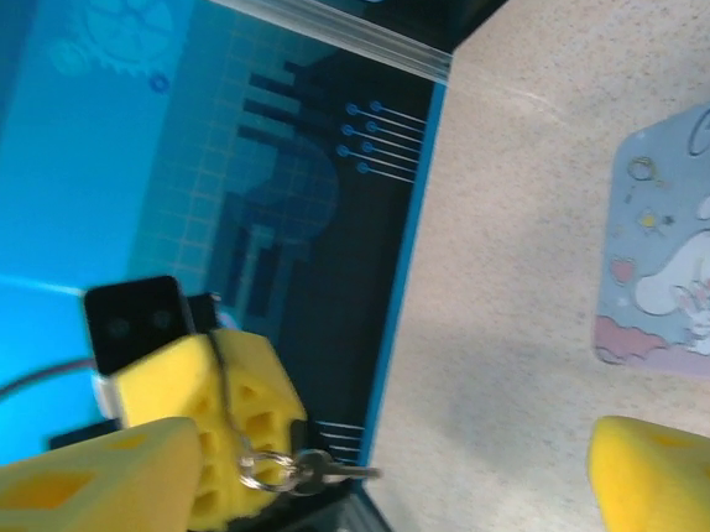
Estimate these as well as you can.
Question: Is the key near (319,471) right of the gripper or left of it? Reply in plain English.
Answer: Left, judging by the image.

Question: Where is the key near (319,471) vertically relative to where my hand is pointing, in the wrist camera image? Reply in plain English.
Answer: About 0.072 m down.

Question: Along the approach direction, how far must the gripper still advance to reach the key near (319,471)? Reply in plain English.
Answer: Approximately 0.053 m.

